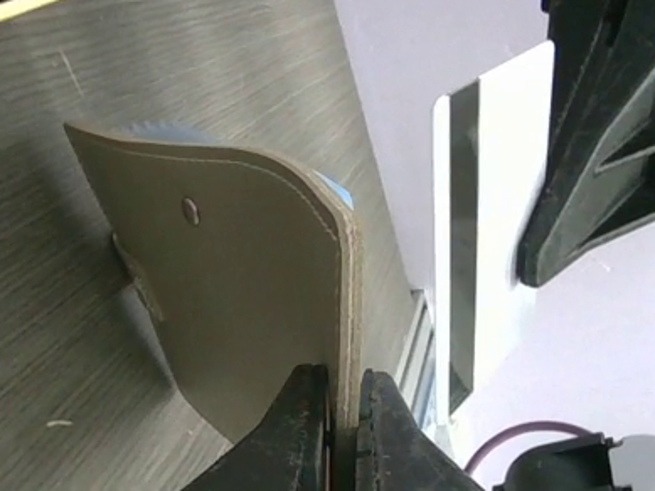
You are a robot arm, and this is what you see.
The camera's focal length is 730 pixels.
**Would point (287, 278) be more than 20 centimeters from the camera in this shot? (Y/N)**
N

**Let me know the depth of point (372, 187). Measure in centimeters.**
59.2 centimeters

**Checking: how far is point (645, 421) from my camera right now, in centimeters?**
68.6 centimeters

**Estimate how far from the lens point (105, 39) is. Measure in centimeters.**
26.8 centimeters

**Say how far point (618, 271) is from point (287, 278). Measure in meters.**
0.568 meters

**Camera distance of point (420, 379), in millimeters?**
621 millimeters

